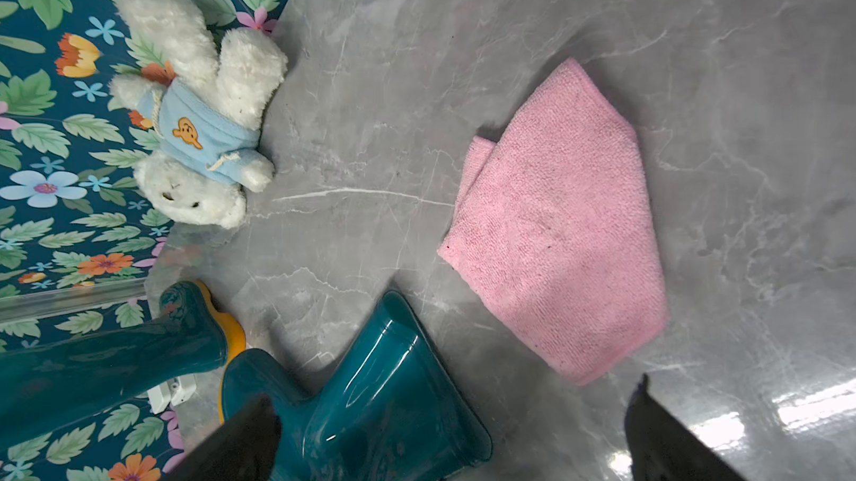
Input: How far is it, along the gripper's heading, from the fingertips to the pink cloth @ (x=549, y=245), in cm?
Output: about 15.6 cm
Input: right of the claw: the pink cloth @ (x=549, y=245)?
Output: yes
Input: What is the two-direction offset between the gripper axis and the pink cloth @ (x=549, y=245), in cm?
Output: 7.8 cm right, 4.7 cm down
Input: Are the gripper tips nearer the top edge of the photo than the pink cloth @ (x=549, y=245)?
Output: no
